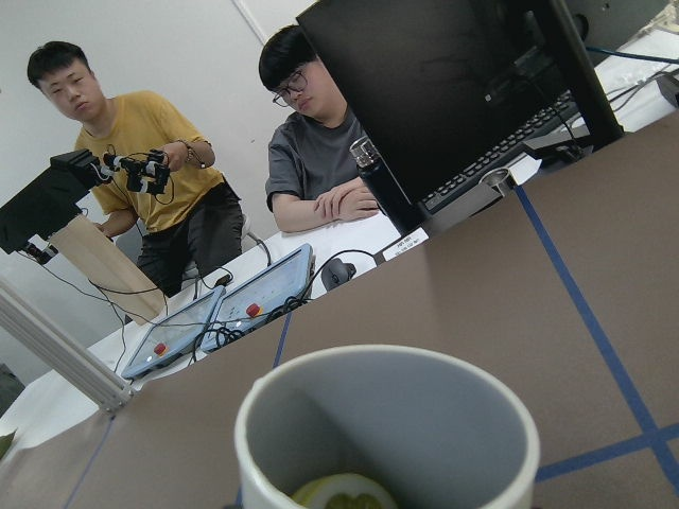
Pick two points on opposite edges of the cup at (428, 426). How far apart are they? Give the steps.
Real size: about 8.3 cm
Endpoints: (236, 426), (535, 426)
Size in the image = 535 - 236 = 299 px
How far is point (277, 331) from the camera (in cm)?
78.3
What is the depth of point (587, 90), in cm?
66.0
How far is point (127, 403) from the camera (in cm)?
91.3
